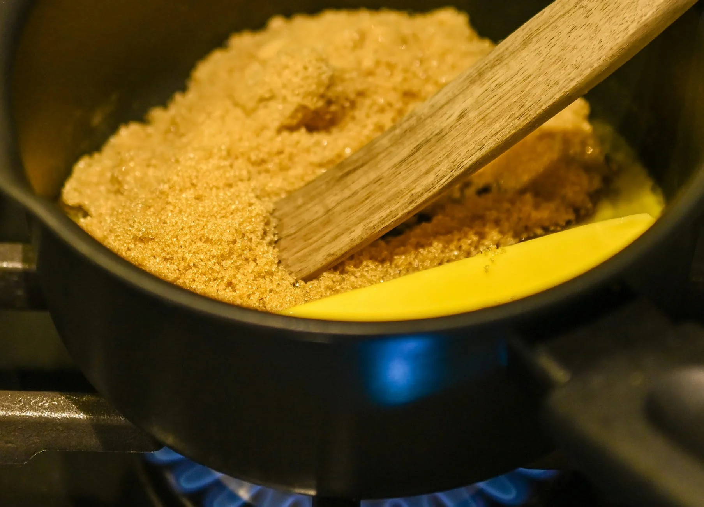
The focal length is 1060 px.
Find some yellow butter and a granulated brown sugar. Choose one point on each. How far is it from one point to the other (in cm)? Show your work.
Yellow butter: pixel (483, 275), depth ≈ 23.3 cm
Granulated brown sugar: pixel (299, 135), depth ≈ 29.9 cm
Difference in the image plane ≈ 5.8 cm
Depth difference = 29.9 − 23.3 = 6.6 cm
Distance = √(difference in the image plane² + depth difference²) = √(5.8² + 6.6²) = 8.8 cm
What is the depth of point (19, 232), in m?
0.305
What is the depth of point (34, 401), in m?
0.249
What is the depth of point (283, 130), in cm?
30.0
